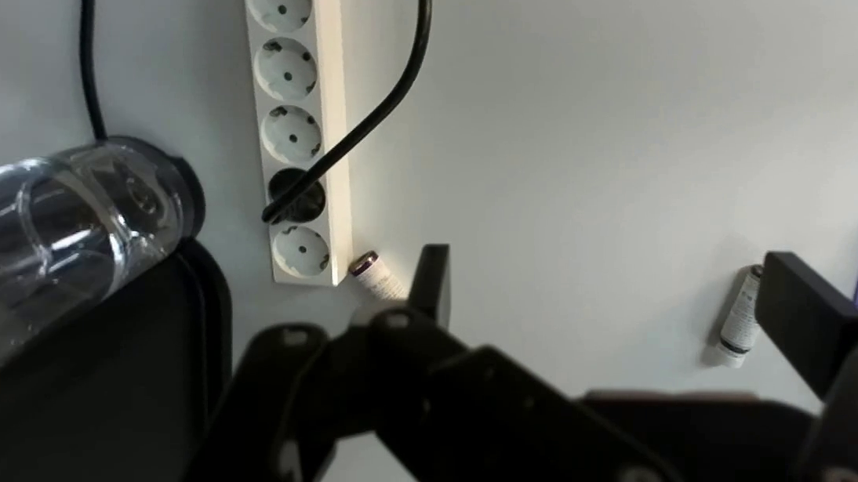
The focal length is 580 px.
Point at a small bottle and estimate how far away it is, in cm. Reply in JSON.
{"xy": [100, 202], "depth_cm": 36.0}
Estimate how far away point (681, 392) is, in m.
0.460
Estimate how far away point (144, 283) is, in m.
0.406
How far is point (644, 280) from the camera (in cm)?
42.9
